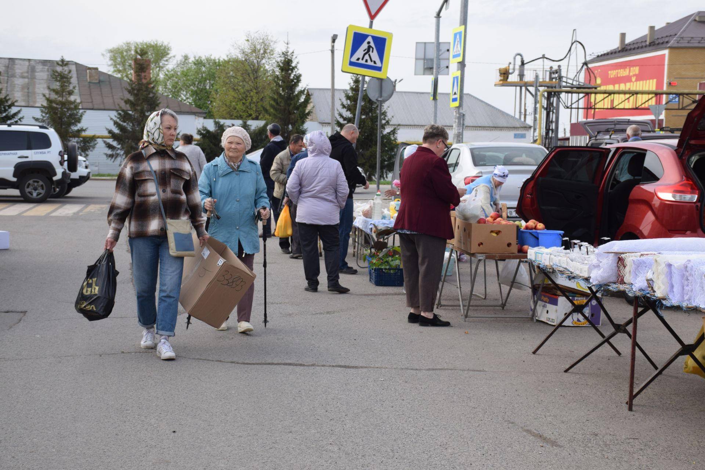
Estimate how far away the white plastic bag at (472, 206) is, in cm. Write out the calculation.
Opposite edges: (475, 189), (475, 223)
Actual size ≈ 34.2 cm
Size in the image = 223 - 189 = 34 px
Focal length ≈ 760 px
Distance from the camera = focal length × actual size / size in the image = 760 × 34.2 / 34 = 764.5 cm
